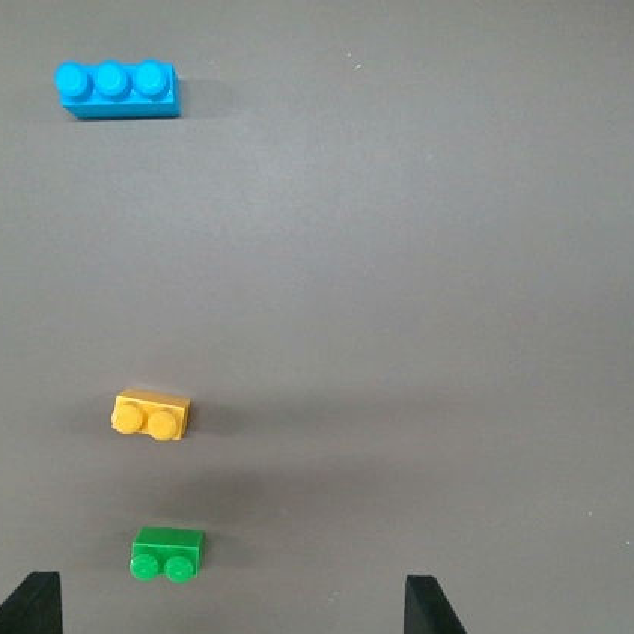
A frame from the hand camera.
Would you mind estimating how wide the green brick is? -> I'd say 6 cm.
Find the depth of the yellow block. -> Estimated at 51 cm.
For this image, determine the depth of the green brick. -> That's 55 cm.
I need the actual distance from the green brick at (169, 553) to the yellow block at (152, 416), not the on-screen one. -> 14 cm
